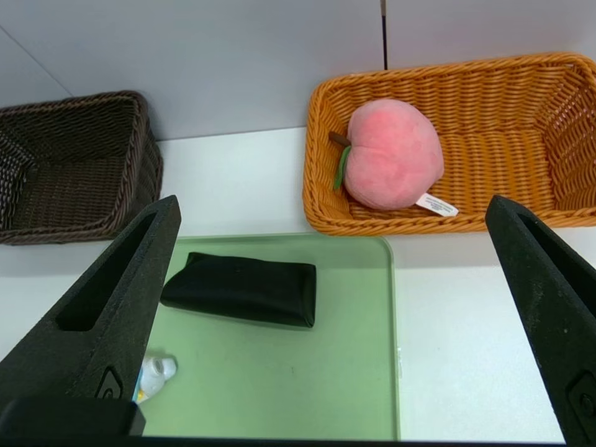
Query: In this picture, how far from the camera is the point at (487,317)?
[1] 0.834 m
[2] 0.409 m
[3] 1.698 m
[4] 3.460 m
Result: 2
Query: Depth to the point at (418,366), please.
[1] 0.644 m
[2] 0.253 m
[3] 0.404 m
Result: 3
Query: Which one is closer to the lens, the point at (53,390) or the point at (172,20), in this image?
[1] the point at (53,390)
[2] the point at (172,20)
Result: 1
